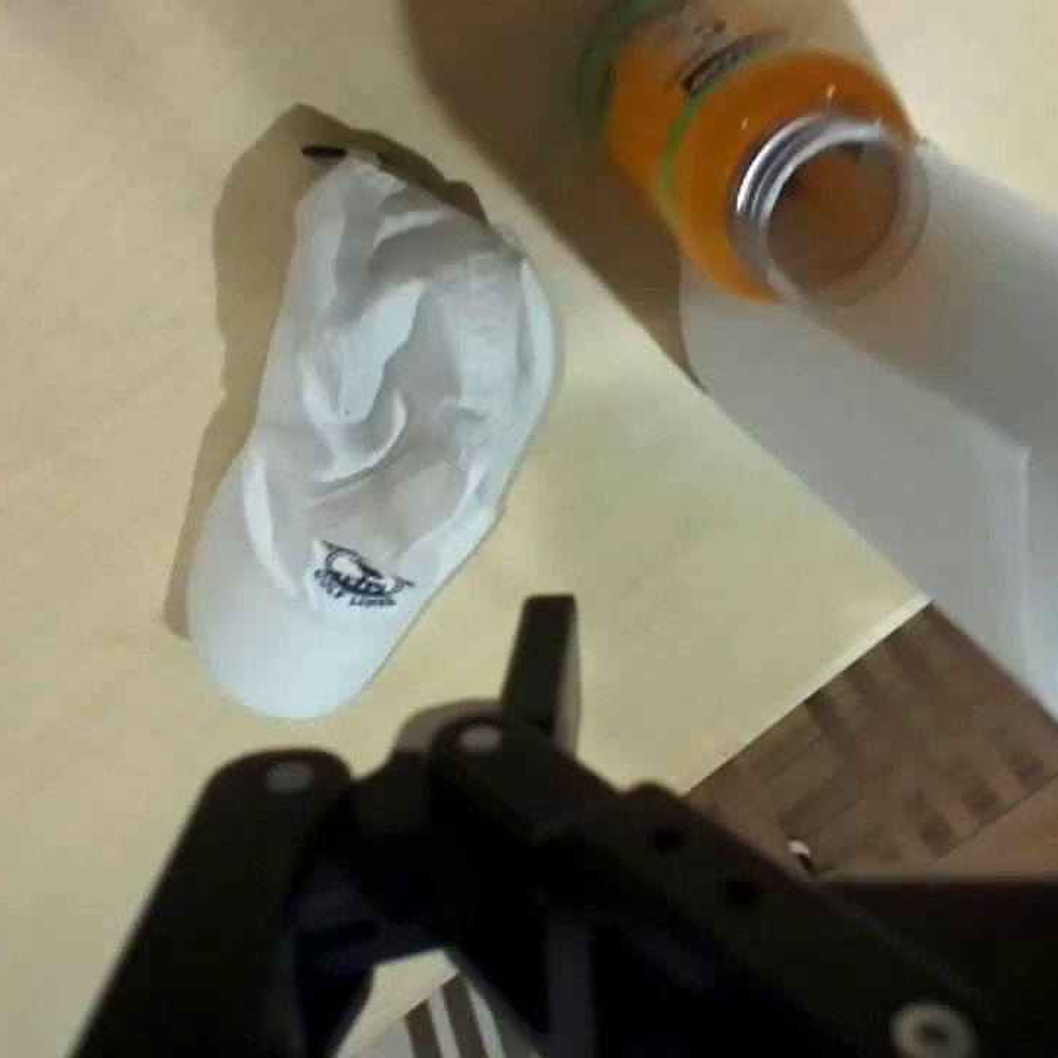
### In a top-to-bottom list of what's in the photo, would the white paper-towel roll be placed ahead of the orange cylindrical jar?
no

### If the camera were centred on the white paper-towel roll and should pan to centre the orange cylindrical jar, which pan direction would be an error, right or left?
right

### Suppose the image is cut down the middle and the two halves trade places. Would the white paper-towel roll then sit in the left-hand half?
yes

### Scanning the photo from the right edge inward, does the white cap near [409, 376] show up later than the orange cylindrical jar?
yes

